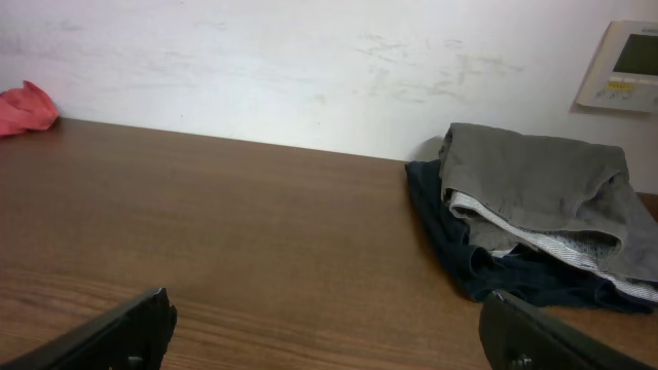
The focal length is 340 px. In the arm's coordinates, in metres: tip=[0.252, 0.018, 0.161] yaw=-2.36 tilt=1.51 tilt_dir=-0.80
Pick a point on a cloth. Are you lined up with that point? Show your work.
Cloth: at (528, 273)
Going straight down, the gripper lands: below the image
Offset right in the image ≈ 0.218 m
Offset up in the image ≈ 0.188 m
Image right, in the arm's axes = (cos(yaw), sin(yaw)) = (cos(-2.36), sin(-2.36)) = (-0.710, -0.704)
Image up, in the arm's axes = (-sin(yaw), cos(yaw)) = (0.704, -0.710)
Move = offset right · image right + offset up · image up = 0.218 · (-0.710, -0.704) + 0.188 · (0.704, -0.710) = (-0.022, -0.287) m
Target = tip + move = (0.252, 0.018) + (-0.022, -0.287) = (0.230, -0.269) m
Distance to move = √((-0.022)² + (-0.287)²) = 0.288 m
Lined up (within 0.02 m)? 0.288 ≥ 0.02, so no
